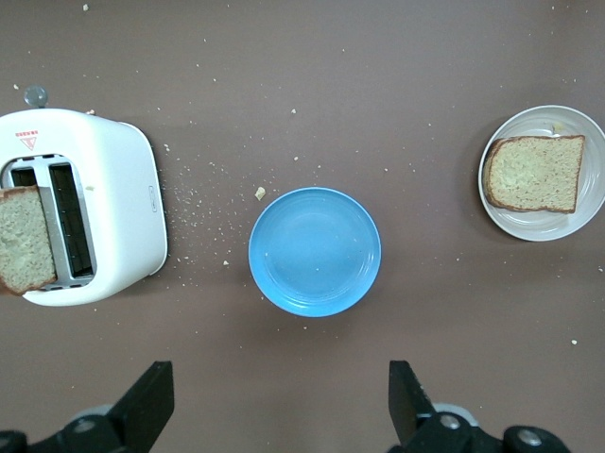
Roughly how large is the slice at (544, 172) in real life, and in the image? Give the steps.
Physical size ≈ 14.1 cm
Edge pixels: (484, 170), (579, 174)
Size in pixels = sqrt((579 - 484)^2 + (174 - 170)^2) = 95 px
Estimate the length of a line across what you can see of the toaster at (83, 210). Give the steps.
Physical size ≈ 21.2 cm
Edge pixels: (67, 109), (98, 299)
Size in pixels = sqrt((98 - 67)^2 + (299 - 109)^2) = 193 px
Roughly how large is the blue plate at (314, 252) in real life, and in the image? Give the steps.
Physical size ≈ 19.7 cm
Edge pixels: (249, 251), (380, 251)
Size in pixels = 380 - 249 = 131 px
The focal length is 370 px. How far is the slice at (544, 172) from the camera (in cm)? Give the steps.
Distance from the camera = focal length * physical size / size in pixels = 370 * 14.1 / 95 = 54.9 cm
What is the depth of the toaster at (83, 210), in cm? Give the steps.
Distance from the camera = focal length * physical size / size in pixels = 370 * 21.2 / 193 = 40.6 cm
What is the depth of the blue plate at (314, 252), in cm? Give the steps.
Distance from the camera = focal length * physical size / size in pixels = 370 * 19.7 / 131 = 55.6 cm
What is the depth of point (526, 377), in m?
0.600
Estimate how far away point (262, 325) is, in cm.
58.7
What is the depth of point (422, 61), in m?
0.532
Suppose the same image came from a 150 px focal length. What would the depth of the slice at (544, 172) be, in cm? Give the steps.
Distance from the camera = focal length * physical size / size in pixels = 150 * 14.1 / 95 = 22.3 cm
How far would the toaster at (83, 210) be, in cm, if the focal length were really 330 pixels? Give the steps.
Distance from the camera = focal length * physical size / size in pixels = 330 * 21.2 / 193 = 36.2 cm
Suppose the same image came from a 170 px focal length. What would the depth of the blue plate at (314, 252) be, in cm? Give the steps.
Distance from the camera = focal length * physical size / size in pixels = 170 * 19.7 / 131 = 25.6 cm
